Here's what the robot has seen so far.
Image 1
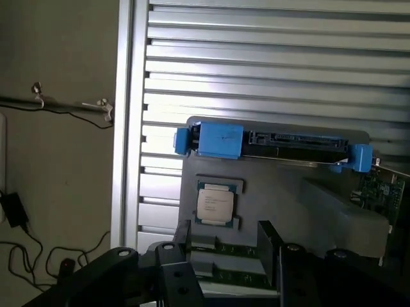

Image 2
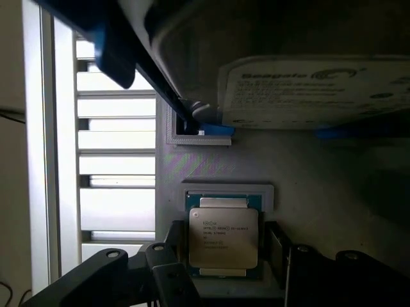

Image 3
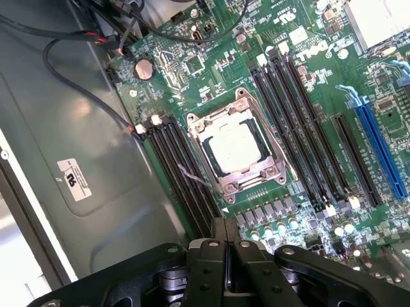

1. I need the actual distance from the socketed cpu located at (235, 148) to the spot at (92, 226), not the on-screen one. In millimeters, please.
141
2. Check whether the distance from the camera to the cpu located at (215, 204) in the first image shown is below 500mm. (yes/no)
yes
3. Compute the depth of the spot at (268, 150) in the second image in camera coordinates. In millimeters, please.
162
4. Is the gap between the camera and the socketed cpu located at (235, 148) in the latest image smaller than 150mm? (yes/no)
no
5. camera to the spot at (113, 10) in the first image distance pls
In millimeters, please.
1102
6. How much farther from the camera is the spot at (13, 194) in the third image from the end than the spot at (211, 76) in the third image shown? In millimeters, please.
1008
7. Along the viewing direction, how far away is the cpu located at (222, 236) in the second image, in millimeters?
150
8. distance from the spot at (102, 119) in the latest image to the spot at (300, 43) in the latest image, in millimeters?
194
